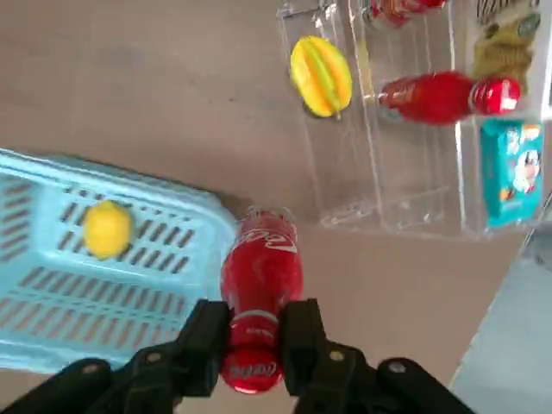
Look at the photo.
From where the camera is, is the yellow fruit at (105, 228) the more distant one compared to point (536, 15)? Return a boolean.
true
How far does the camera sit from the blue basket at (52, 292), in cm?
~45.3 centimetres
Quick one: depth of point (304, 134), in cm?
~49.5 centimetres
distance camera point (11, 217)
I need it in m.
~0.435 metres
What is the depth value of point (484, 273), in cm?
~59.6 centimetres
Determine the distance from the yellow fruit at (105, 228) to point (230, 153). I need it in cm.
~20.1 centimetres
